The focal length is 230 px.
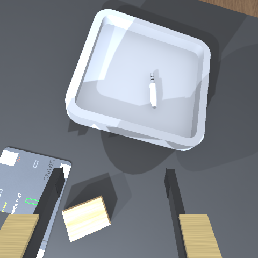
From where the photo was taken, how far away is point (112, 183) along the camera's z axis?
0.635 feet

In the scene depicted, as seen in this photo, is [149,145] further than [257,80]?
No

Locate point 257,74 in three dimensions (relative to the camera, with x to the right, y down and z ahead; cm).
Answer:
(15.9, -6.7, 27.4)

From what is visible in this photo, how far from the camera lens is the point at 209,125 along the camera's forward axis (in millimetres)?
233

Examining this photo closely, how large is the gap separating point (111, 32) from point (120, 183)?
0.161m

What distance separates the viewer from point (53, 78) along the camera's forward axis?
21.8 cm

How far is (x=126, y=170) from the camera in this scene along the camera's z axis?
0.657ft

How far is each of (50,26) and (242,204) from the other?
0.259 m

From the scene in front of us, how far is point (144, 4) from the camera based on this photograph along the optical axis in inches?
10.91

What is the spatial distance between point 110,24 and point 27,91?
116 mm

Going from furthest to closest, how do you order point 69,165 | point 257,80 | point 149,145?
1. point 257,80
2. point 149,145
3. point 69,165

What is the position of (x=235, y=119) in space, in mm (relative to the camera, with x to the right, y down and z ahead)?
(116, -10, 243)

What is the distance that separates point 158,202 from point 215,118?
0.109 metres

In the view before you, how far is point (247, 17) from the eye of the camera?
12.15 inches

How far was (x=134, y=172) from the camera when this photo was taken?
7.89 inches

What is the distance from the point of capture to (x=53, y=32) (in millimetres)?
236
